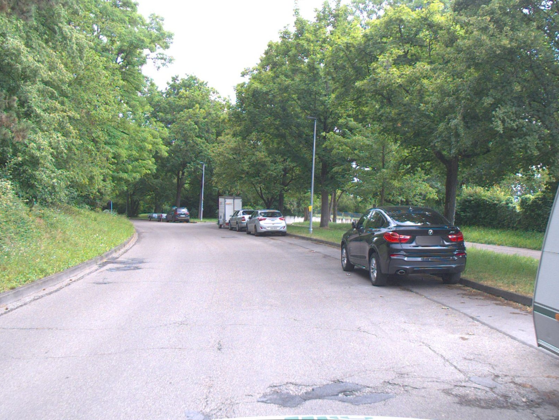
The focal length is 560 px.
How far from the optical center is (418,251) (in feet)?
36.5

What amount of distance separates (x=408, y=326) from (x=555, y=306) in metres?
3.19

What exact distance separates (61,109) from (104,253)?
871cm

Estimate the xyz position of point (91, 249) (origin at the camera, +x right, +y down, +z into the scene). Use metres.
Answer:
(-5.67, 1.12, 17.27)

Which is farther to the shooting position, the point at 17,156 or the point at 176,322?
the point at 17,156

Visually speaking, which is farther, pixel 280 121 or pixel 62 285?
pixel 280 121

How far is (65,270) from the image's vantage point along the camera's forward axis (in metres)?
13.0

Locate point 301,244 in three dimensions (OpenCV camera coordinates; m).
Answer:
(1.04, 1.51, 26.20)

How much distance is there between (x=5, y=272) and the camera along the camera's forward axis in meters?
10.5

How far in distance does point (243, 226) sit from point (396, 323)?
30.5m

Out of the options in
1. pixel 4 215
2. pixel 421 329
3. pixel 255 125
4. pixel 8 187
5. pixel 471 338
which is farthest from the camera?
pixel 255 125

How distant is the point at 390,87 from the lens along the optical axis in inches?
650

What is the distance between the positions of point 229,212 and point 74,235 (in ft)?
80.1

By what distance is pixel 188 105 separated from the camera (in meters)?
67.8

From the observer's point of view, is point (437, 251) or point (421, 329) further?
point (437, 251)

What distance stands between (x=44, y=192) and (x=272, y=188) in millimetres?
25402

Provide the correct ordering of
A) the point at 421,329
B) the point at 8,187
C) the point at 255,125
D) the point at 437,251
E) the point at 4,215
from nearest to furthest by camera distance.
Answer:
the point at 421,329, the point at 437,251, the point at 4,215, the point at 8,187, the point at 255,125

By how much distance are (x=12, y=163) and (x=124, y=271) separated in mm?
5284

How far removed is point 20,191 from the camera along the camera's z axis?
16.4 metres

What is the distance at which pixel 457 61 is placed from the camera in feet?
34.4

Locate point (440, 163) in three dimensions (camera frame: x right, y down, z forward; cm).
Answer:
(588, -162, 2040)

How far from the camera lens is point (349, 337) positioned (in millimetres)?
6836

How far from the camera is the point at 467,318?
26.7ft
